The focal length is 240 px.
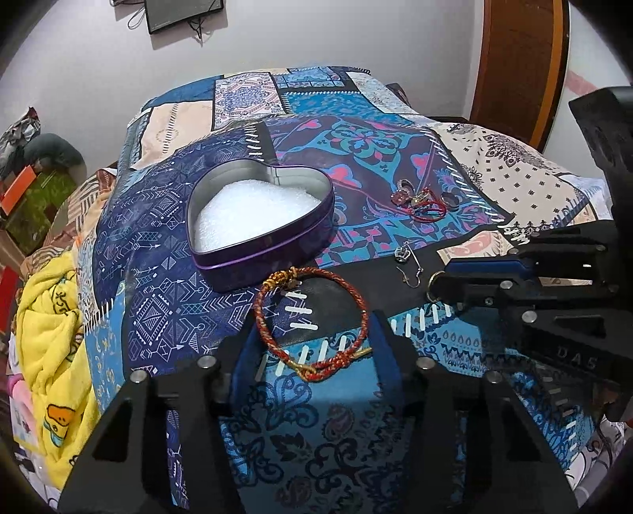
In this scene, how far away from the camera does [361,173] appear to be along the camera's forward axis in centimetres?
20.9

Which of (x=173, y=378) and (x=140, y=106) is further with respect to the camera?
(x=140, y=106)

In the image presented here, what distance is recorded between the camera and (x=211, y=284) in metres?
0.133

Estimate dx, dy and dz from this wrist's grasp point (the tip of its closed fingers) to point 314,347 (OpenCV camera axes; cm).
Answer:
(-0.1, 1.0, -1.8)

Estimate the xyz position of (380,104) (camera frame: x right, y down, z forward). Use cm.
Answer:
(16.7, -39.8, 54.1)

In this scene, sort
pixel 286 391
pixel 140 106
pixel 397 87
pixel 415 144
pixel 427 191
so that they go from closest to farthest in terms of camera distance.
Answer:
pixel 286 391 < pixel 427 191 < pixel 415 144 < pixel 140 106 < pixel 397 87

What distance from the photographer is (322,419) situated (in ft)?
0.291

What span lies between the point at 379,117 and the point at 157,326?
1.804 feet

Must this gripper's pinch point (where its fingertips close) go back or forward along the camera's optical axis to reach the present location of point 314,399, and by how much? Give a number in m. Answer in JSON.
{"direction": "back", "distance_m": 0.036}

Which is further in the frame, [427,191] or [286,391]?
[427,191]

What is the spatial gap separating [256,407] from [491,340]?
12.9 cm

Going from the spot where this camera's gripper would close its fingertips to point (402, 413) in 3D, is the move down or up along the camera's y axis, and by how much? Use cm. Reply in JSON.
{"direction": "down", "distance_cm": 1.8}

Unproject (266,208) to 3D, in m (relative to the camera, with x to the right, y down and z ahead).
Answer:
(-0.035, -0.032, 0.159)

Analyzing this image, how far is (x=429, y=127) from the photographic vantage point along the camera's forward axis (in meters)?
0.266

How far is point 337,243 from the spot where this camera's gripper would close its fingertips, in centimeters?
5.6

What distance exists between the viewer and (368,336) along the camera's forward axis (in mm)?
115

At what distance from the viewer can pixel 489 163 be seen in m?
0.230

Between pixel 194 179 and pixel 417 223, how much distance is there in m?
0.208

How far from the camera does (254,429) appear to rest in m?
0.084

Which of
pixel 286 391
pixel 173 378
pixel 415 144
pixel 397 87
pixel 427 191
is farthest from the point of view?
pixel 397 87

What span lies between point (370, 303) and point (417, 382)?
0.064 m

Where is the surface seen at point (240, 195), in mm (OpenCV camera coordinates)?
(-57, -44, 170)

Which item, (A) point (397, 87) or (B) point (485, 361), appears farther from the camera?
(A) point (397, 87)

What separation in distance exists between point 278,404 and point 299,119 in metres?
0.283

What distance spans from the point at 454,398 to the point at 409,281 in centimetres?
8.8

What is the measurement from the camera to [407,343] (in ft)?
0.298

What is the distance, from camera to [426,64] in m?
1.245
